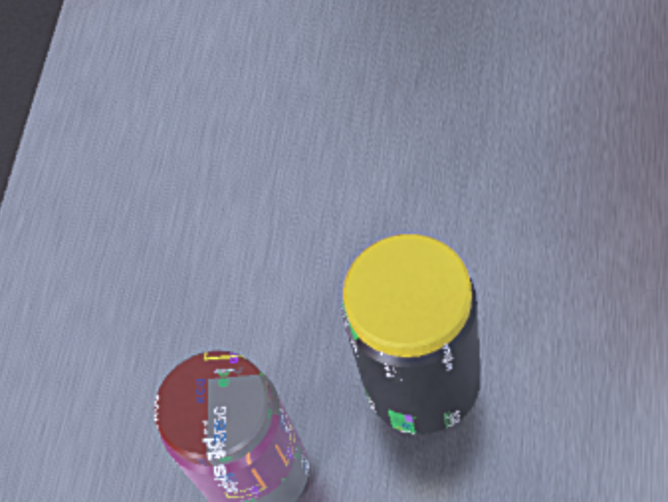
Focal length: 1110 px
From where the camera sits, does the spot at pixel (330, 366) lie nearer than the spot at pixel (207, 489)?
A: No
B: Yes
A
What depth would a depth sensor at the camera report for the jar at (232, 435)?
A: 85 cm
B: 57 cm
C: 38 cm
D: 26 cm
B
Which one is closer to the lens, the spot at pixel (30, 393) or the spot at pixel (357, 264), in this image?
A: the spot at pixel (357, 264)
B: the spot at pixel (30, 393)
A
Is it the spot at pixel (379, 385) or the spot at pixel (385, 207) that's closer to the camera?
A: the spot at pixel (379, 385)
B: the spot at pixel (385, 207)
A
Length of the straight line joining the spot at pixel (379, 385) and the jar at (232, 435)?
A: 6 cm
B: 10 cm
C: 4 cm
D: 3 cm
B
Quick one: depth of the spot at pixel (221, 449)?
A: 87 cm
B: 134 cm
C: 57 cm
C
